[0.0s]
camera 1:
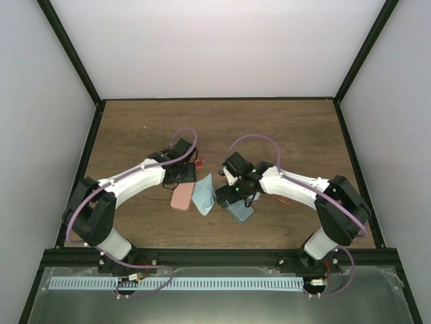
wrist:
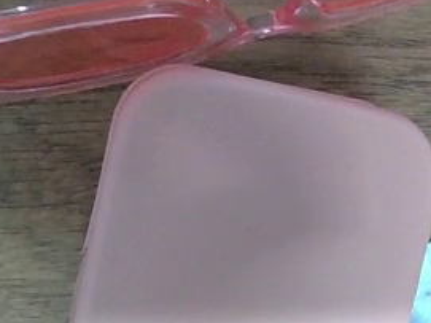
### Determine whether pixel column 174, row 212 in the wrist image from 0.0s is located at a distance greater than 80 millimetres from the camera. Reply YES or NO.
YES

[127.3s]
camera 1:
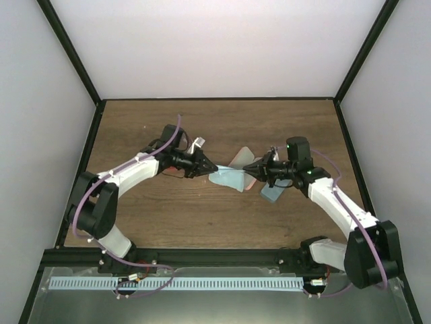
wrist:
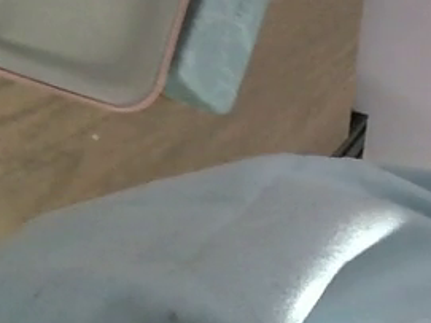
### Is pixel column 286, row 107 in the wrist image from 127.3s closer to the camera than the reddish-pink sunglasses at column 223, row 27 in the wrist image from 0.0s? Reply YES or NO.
NO

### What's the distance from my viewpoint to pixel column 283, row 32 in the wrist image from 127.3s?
466 millimetres

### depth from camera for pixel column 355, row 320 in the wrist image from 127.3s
113 millimetres

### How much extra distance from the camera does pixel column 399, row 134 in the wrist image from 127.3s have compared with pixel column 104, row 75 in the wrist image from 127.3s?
489 millimetres

